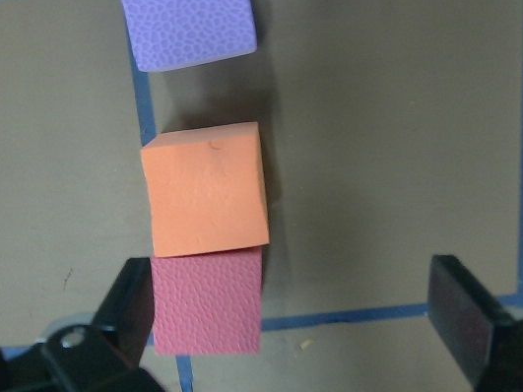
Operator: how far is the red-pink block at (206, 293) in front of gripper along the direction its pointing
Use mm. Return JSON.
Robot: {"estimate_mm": 80}
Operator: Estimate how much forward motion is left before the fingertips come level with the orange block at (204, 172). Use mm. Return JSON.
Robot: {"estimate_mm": 79}
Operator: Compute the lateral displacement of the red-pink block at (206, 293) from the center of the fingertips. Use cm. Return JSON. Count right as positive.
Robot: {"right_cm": -4.1}
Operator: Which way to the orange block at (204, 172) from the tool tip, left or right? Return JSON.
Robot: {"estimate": "left"}
